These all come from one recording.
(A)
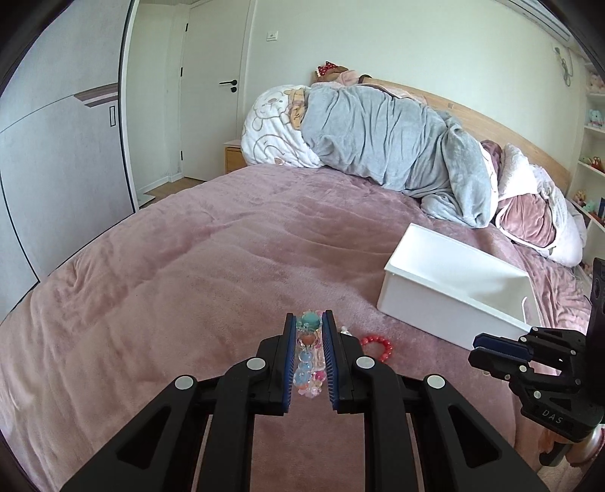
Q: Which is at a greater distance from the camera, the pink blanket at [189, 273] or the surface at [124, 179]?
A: the surface at [124, 179]
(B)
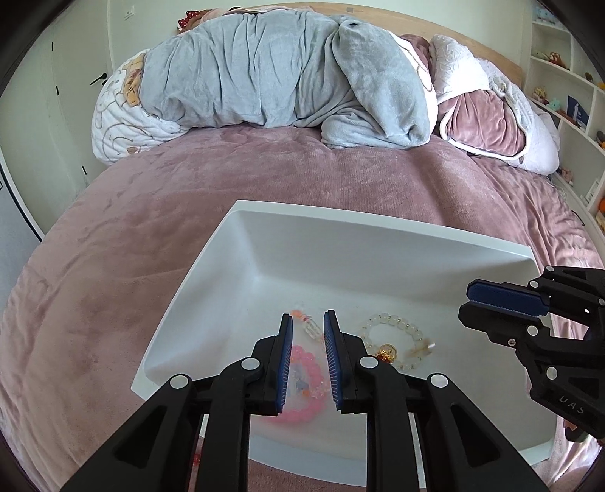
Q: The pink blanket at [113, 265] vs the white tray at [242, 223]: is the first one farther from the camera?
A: yes
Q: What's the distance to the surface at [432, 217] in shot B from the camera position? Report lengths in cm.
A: 30.5 cm
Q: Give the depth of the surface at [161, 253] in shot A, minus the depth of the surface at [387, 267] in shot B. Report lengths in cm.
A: 17.5 cm
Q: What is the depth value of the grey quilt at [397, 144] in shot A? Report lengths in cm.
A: 76.9 cm
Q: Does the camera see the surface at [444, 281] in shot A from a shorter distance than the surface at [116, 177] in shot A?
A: yes
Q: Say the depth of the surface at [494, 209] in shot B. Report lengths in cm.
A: 30.9 cm
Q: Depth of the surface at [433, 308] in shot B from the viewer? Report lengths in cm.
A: 22.2 cm
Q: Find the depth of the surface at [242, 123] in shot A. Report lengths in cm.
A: 161.8 cm
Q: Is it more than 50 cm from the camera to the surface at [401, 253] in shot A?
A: no
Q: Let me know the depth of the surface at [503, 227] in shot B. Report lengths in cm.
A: 27.9 cm
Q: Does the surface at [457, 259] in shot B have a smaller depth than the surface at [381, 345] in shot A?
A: yes
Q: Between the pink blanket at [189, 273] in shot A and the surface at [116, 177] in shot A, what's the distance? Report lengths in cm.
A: 140.6 cm
